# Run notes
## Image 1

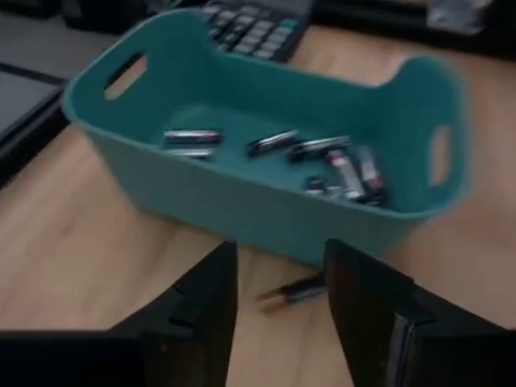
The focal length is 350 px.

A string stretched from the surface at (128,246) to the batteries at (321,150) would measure 6.0in.
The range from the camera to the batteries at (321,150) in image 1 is 10.3in.
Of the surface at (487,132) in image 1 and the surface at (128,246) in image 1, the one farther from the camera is the surface at (487,132) in image 1.
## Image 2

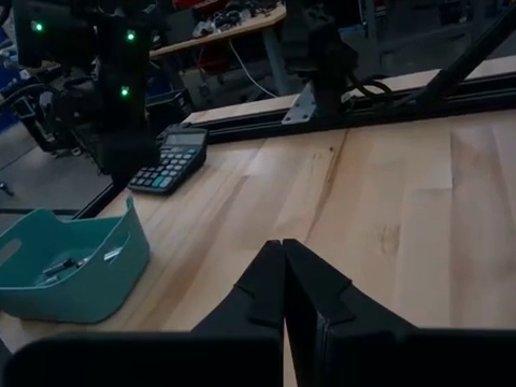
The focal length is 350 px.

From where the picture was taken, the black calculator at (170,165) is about 23.6in away.
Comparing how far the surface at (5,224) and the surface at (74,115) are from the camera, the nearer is the surface at (74,115).
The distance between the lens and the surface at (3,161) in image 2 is 163.5in.
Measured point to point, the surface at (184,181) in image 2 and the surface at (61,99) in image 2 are 10.1in apart.
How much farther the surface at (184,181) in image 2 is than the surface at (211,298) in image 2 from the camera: 9.1in.
